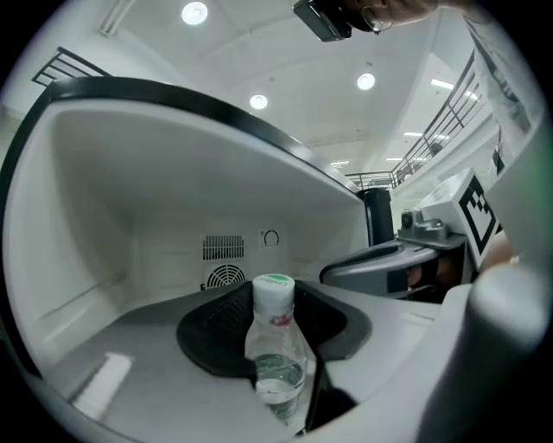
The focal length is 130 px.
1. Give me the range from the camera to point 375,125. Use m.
4.13 meters
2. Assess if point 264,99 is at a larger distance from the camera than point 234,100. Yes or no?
No
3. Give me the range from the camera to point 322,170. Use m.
0.12 meters
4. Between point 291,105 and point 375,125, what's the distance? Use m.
3.82 meters
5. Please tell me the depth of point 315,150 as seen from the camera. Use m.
6.38 meters
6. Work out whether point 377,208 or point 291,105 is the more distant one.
Point 291,105
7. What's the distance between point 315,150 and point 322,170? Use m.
7.59 meters
